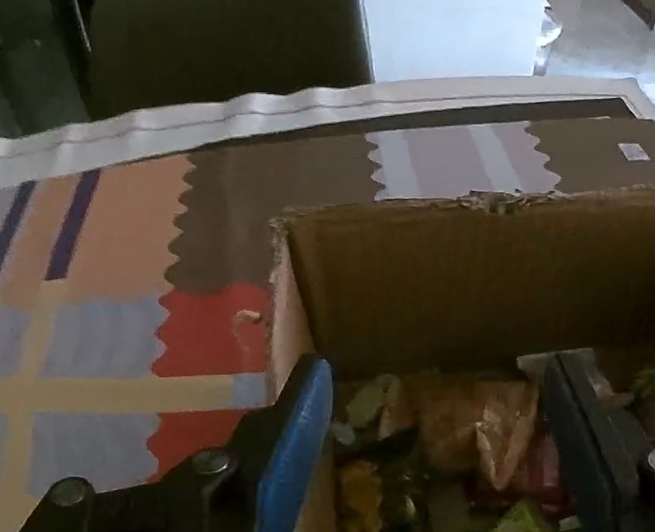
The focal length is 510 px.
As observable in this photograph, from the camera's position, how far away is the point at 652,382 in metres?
0.258

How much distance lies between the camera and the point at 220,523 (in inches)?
2.86

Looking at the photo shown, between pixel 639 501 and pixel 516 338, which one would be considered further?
pixel 516 338

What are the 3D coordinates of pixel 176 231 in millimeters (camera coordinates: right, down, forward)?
(-128, -27, 413)

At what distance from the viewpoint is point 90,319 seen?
365 mm

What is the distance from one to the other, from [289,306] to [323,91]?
388 mm

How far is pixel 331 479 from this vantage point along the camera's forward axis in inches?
9.91

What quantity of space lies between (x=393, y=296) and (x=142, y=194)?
0.308m

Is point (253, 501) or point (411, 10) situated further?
point (411, 10)

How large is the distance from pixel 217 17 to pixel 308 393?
594 millimetres

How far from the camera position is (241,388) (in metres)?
0.320

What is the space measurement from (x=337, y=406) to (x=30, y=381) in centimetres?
24.1

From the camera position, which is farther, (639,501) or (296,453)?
(296,453)

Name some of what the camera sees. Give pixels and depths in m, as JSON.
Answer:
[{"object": "patterned tablecloth", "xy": [57, 319], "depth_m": 0.368}, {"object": "open cardboard box", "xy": [526, 270], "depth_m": 0.218}, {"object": "table", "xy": [251, 191], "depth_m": 0.433}]

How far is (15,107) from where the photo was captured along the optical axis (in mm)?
1513

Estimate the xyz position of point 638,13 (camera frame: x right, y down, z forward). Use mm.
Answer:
(1757, -1492, 2272)

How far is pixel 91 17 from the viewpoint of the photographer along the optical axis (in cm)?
56.9

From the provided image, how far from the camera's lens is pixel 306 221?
0.194 m
